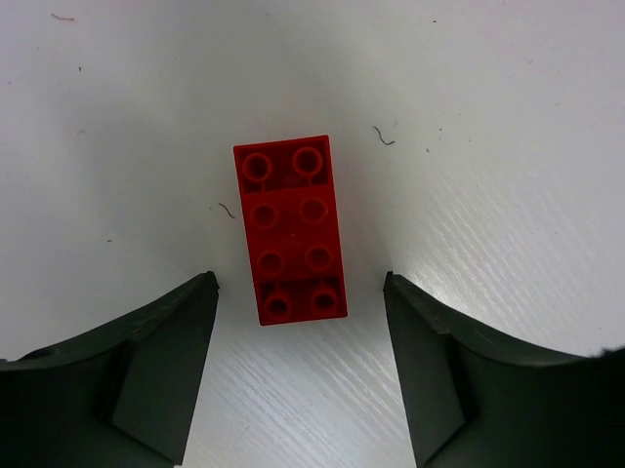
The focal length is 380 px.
Operator: In the real world, how wide is the red lego brick at pixel <291, 230>?
Robot: Around 3.1 cm, I'd say.
Operator: Could you work out the distance between the red lego brick at pixel <291, 230> and the white table at pixel <508, 146>?
Robot: ~8.8 cm
Operator: Give me the longest visible dimension of the red lego brick at pixel <291, 230>.
Robot: Approximately 6.3 cm.
